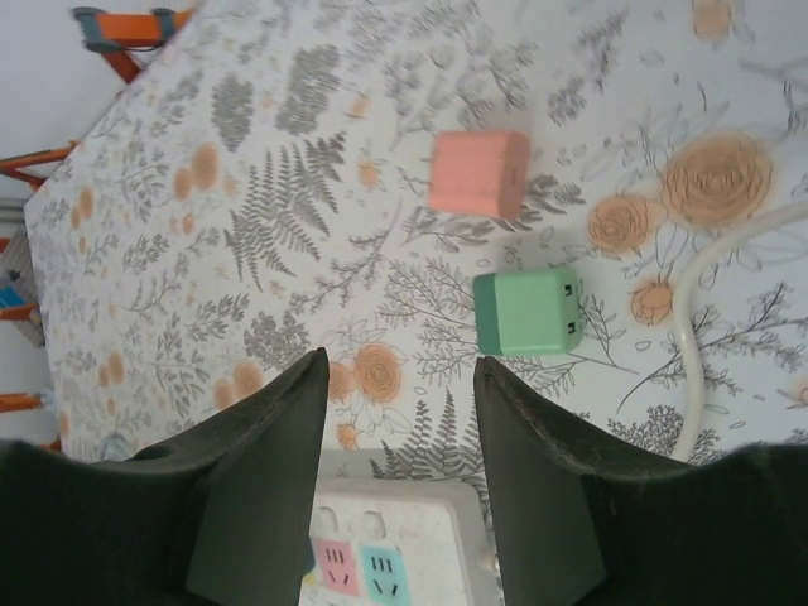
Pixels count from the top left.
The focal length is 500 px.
**Question:** Horizontally in the frame, is the hand to the right or left of the pink charger at pixel [477, 167]?
**Answer:** Left

**Question:** Is the teal plug at pixel [525, 309] more than 7 centimeters from the gripper's fingertips in a straight line? Yes or no?
**Answer:** Yes

**Question:** Vertical direction only, in the image: which way is the teal plug at pixel [525, 309] from the pink charger at pixel [477, 167], up or down?
**Answer:** Down

**Question:** Horizontal direction for moving the white power strip at pixel [397, 543] to the teal plug at pixel [525, 309]? (left/right)
**Answer:** Right

